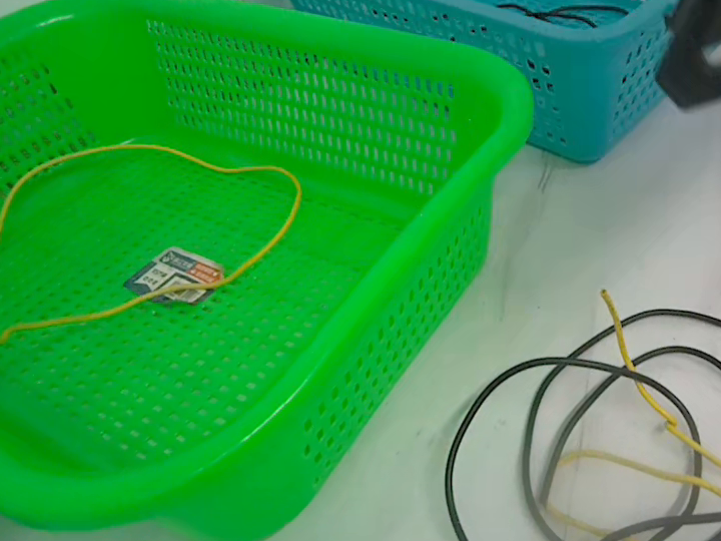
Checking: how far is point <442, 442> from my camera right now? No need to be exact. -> 0.31 m.
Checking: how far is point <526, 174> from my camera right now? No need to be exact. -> 0.42 m.
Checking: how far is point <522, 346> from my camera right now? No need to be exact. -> 0.33 m.
